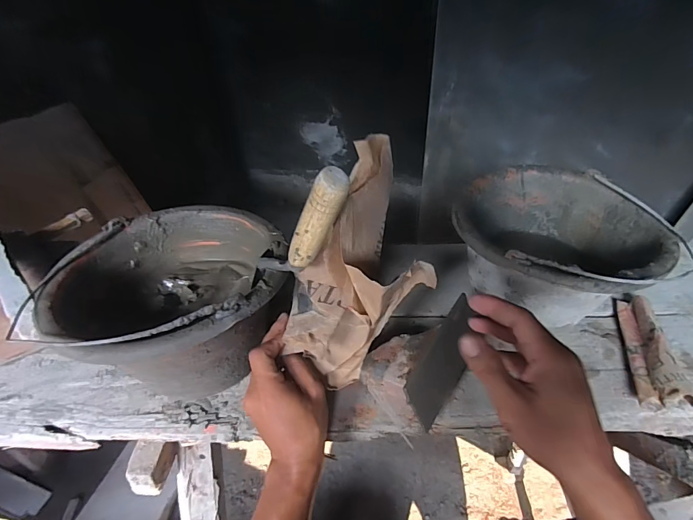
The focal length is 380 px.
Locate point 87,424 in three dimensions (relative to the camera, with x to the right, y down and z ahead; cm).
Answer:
(-31.2, 20.0, 47.2)

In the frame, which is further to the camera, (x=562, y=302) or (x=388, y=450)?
(x=388, y=450)

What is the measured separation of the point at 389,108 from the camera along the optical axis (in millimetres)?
2748

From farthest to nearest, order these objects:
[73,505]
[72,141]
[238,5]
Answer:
[238,5]
[72,141]
[73,505]

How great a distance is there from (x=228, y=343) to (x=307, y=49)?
2589 mm

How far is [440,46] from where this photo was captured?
1082 millimetres

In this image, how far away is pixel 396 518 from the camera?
141.0 centimetres

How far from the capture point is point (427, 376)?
422 mm

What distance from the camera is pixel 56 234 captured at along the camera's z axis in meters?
0.776

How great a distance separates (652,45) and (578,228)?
83.5cm

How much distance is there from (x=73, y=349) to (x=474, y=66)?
112.6cm

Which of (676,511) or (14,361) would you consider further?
(14,361)

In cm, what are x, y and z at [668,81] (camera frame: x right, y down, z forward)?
(87.8, -48.6, 102.6)

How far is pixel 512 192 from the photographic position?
0.587 m

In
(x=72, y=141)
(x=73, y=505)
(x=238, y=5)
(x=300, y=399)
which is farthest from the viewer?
(x=238, y=5)

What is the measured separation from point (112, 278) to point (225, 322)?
22.0cm

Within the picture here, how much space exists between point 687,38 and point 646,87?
0.129m

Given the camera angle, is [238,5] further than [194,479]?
Yes

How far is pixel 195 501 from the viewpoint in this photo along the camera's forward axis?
53.3cm

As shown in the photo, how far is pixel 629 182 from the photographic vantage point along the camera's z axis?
114.1 cm

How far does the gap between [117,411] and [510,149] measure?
1193 millimetres

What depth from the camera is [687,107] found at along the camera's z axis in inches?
40.23

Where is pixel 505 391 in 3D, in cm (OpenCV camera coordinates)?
(12.1, 10.0, 28.6)
